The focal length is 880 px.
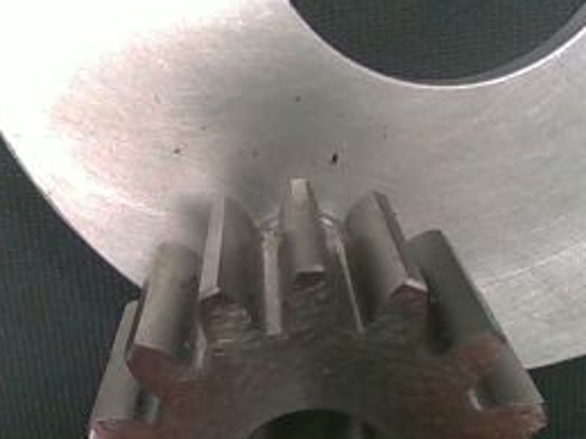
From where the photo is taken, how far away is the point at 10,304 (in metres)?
0.131

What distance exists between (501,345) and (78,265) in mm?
75

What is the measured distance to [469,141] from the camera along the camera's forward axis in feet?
0.404

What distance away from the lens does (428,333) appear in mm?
76

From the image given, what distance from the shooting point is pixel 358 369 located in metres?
0.074

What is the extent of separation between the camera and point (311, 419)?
0.084 meters

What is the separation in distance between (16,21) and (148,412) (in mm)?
64

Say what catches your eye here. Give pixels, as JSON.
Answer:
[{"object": "planetary gear", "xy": [311, 419]}]

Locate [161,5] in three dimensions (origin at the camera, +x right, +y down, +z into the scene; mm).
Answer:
(-18, -28, 116)

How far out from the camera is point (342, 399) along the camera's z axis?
0.246ft

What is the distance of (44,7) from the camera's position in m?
0.115

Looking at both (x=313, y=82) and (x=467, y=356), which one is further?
(x=313, y=82)

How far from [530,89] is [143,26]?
53mm

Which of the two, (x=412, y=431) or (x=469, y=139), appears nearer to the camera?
(x=412, y=431)

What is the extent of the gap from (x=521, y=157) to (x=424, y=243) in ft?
0.122

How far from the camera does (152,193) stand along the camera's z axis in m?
0.122

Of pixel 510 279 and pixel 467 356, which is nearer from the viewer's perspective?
pixel 467 356

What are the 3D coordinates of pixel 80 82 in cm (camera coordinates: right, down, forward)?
(-2.9, -1.9, 11.8)
